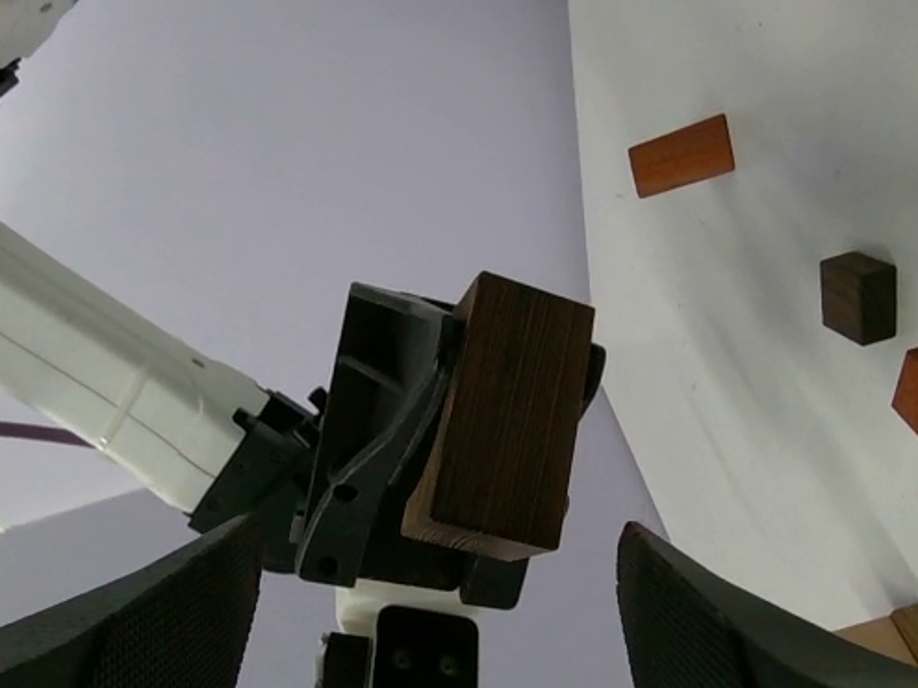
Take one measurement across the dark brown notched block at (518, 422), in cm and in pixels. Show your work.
Actual span ~ 3.1 cm
Opposite edges: (446, 404), (575, 437)
Apparent span = sqrt((575 - 446)**2 + (437 - 404)**2) = 133 px
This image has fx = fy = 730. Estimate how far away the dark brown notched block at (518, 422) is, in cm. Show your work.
Depth = focal length * actual span / apparent span = 730 * 3.1 / 133 = 17.0 cm
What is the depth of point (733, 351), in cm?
46.7
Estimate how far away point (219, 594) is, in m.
0.125
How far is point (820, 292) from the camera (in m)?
0.337
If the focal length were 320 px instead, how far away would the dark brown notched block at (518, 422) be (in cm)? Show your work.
Depth = focal length * actual span / apparent span = 320 * 3.1 / 133 = 7.5 cm
